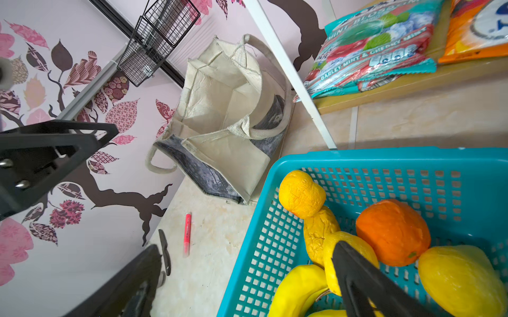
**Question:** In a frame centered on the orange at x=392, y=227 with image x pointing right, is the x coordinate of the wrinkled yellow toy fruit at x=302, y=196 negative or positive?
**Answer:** negative

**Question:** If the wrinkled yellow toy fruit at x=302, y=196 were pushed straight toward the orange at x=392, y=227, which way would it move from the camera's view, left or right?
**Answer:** right

